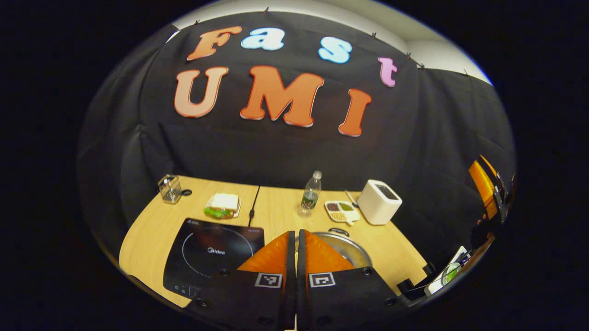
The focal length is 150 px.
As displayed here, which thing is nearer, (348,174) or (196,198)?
(196,198)

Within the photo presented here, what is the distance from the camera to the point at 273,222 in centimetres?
53.6

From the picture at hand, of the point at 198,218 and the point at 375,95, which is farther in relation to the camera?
the point at 375,95

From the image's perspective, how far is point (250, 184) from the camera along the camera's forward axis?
832 millimetres

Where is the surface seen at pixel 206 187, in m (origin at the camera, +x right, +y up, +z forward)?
(-0.447, -0.114, 0.656)

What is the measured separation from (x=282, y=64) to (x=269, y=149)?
48.7 cm

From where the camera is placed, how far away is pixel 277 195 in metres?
0.725

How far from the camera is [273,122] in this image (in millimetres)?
666

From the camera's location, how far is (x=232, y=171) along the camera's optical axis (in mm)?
778

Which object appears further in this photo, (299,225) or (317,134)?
(317,134)

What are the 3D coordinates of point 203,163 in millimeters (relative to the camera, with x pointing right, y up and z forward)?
(-522, 25, 732)

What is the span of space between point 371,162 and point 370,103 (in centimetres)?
40.3

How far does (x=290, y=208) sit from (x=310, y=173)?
269 millimetres

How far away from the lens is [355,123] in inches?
26.98

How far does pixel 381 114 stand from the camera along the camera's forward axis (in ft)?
2.154

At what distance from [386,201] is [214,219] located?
2.294 ft

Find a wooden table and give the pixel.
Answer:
(152, 230)

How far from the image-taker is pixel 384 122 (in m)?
0.683
